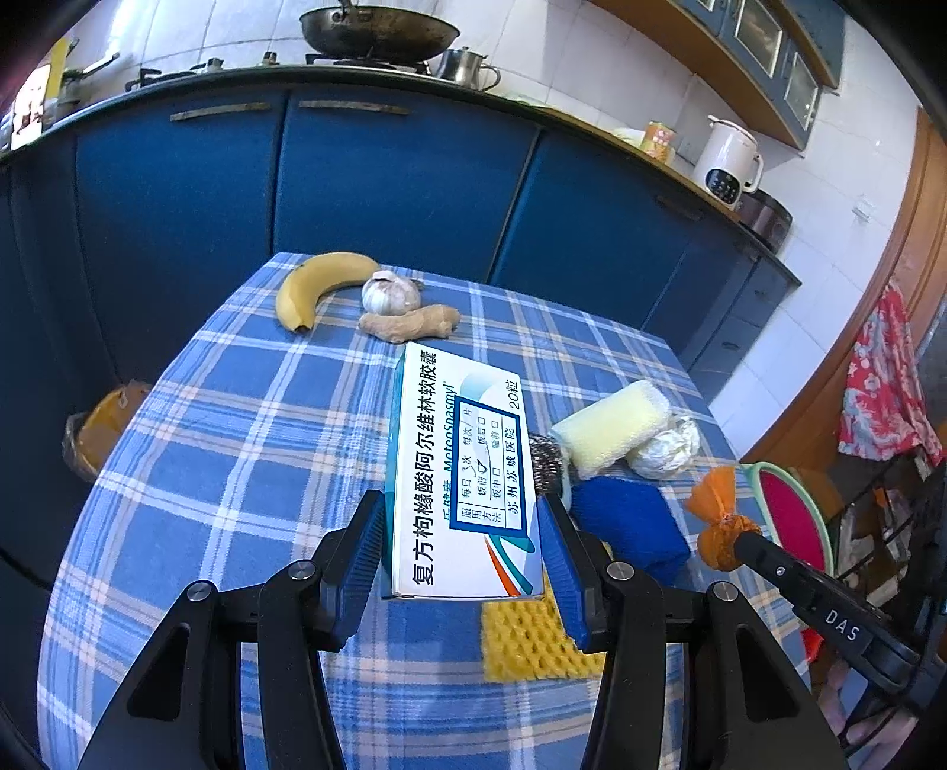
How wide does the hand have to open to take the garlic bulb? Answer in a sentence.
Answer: The real width of the garlic bulb is roughly 52 mm.
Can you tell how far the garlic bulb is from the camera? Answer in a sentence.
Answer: The garlic bulb is at a depth of 307 mm.
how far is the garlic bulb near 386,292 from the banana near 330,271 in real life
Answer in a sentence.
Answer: The garlic bulb near 386,292 lies at a distance from the banana near 330,271 of about 68 mm.
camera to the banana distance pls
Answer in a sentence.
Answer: In camera coordinates, the banana has a depth of 319 mm.
